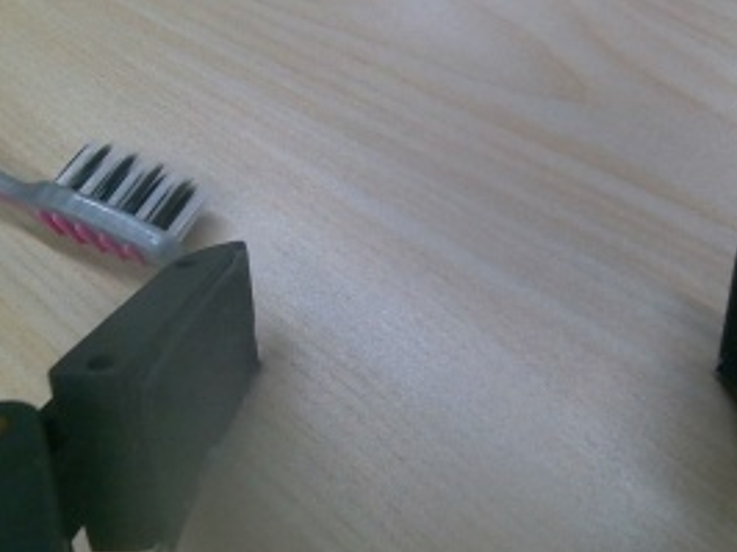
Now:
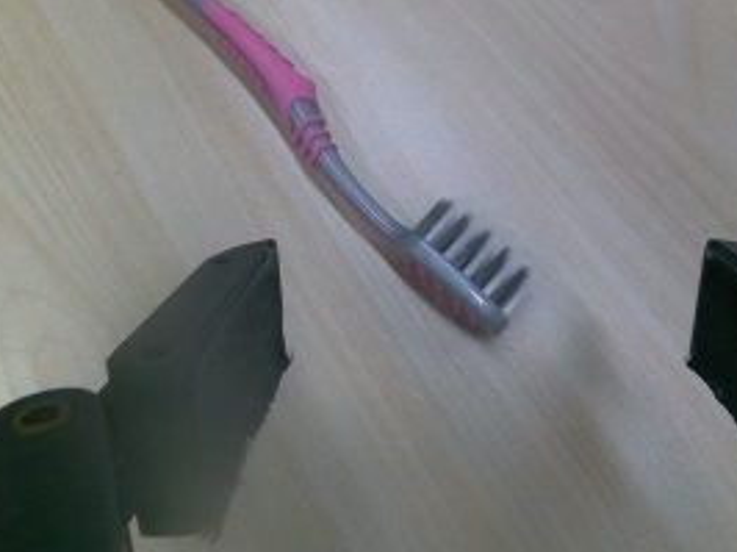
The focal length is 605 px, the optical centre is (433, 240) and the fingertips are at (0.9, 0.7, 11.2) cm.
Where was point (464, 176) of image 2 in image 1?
[126, 130]
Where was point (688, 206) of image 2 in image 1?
[378, 86]
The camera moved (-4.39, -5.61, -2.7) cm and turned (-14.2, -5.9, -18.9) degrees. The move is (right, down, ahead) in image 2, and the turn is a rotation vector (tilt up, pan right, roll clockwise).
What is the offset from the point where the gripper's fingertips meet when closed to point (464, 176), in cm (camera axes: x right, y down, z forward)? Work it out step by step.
Same point in image 1: (126, 130)
Lens distortion: small
Corrected for the turn = (126, 130) rotated by (14.2, 5.9, 18.9) degrees = (253, -117)
Disparity in y = -117 - 176 = -293 px
Pixels from centre = -117 - 240 = -357 px
Depth = (focal length * move down - pixels from centre * move ahead) / disparity = (605 * (-5.61) - (-357) * (-2.7)) / (-293) = (-3394.05 - 963.9) / (-293) = -4357.95 / (-293) = 14.9 cm
Right of the camera = (x - centre x) * depth / focal length = (464 - 433) * 14.9 / 605 = 0.8 cm
Down from the camera = (y - centre y) * depth / focal length = (176 - 240) * 14.9 / 605 = -1.6 cm
Offset = (right, down, depth) - fingertips = (0.8, -1.6, 14.9) - (0.9, 0.7, 11.2) = (-0.1, -2.3, 3.7) cm
Between the fingers? no
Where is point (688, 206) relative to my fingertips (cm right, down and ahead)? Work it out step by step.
Same point in image 1: (378, 86)
Lens distortion: small
Corrected for the turn = (378, 86) rotated by (14.2, 5.9, 18.9) degrees = (522, -86)
Disparity in y = -86 - 206 = -292 px
Pixels from centre = -86 - 240 = -326 px
Depth = (focal length * move down - pixels from centre * move ahead) / disparity = (605 * (-5.61) - (-326) * (-2.7)) / (-292) = (-3394.05 - 880.2) / (-292) = -4274.25 / (-292) = 14.6 cm
Right of the camera = (x - centre x) * depth / focal length = (688 - 433) * 14.6 / 605 = 6.2 cm
Down from the camera = (y - centre y) * depth / focal length = (206 - 240) * 14.6 / 605 = -0.8 cm
Offset = (right, down, depth) - fingertips = (6.2, -0.8, 14.6) - (0.9, 0.7, 11.2) = (5.3, -1.5, 3.4) cm
Between the fingers? no
